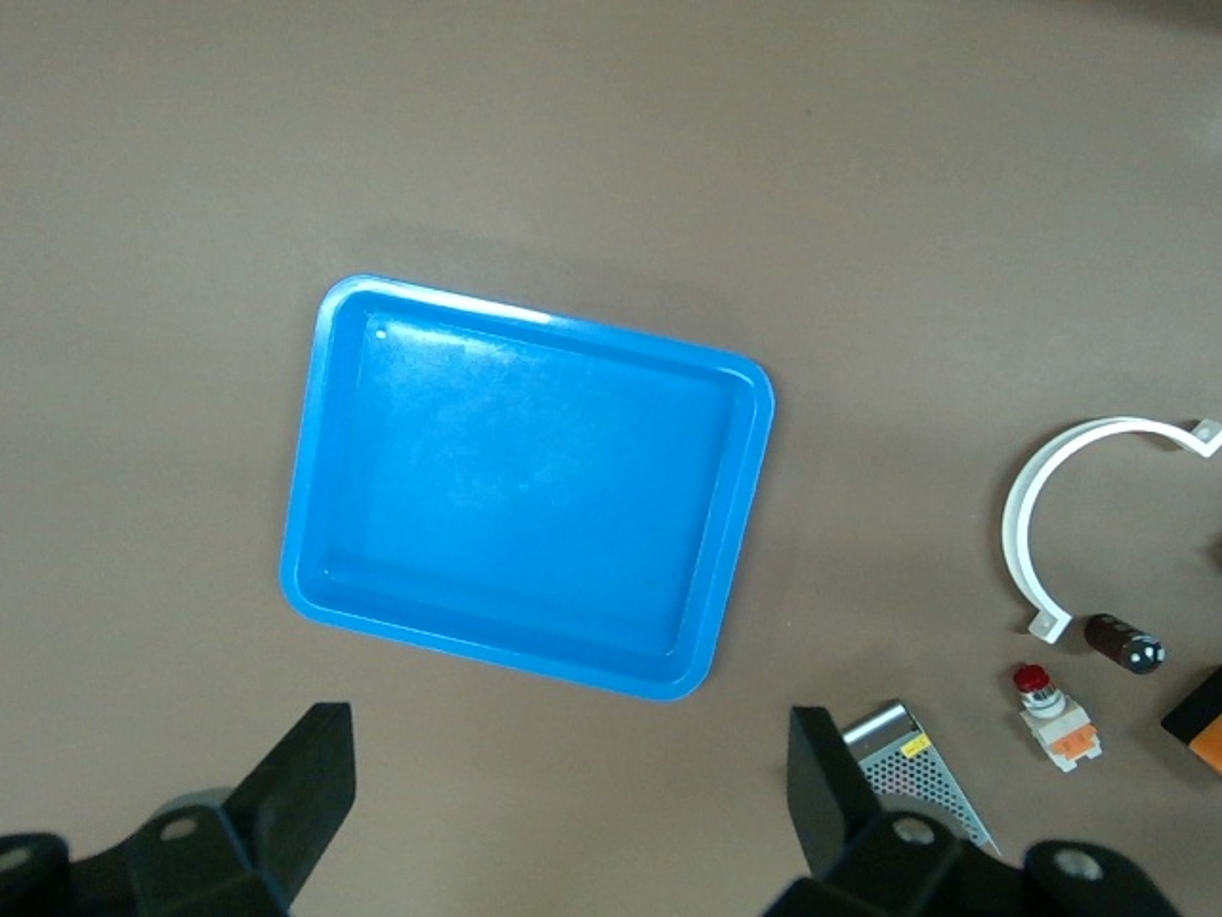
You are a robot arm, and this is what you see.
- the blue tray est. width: 0.333 m.
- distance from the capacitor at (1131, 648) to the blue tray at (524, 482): 0.450 m.
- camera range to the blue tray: 0.567 m.
